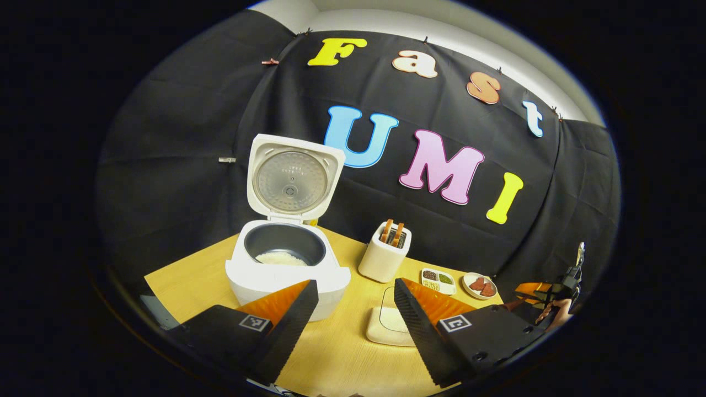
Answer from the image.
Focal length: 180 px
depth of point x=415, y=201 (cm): 72.1
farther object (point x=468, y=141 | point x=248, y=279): point x=468, y=141
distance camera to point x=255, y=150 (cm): 35.0
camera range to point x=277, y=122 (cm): 75.0
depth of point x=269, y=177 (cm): 40.7
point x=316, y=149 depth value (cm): 39.1
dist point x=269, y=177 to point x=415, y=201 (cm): 57.1
